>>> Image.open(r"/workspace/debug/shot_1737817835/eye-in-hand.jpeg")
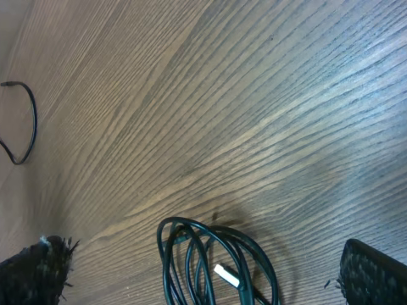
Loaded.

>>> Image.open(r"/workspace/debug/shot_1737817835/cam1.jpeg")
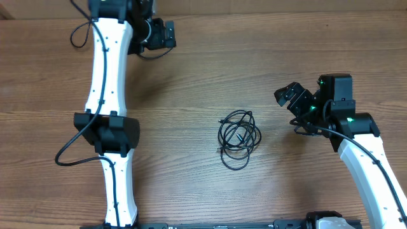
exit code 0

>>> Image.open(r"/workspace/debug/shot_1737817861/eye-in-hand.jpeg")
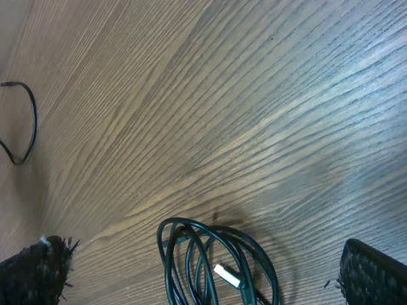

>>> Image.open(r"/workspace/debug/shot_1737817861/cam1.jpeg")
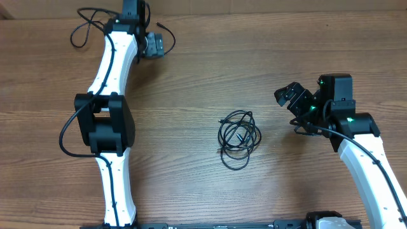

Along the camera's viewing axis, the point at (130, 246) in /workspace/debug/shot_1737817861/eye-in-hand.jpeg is 36 cm out.
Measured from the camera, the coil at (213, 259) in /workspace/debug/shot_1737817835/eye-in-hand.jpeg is 29 cm away.
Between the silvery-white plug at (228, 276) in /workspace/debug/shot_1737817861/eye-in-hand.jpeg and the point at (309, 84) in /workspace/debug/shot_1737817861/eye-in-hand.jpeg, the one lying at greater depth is the silvery-white plug at (228, 276) in /workspace/debug/shot_1737817861/eye-in-hand.jpeg.
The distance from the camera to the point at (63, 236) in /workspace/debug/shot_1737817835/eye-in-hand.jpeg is 46 cm.
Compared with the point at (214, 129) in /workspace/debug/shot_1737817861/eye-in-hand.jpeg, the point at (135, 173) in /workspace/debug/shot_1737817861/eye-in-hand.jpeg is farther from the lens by 7 cm.
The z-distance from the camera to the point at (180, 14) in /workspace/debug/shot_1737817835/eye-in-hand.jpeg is 28 cm.
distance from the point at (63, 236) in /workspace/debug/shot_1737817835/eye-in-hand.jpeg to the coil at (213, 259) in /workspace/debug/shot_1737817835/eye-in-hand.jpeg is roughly 29 cm
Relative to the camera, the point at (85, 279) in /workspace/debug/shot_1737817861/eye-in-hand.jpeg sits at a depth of 43 cm.
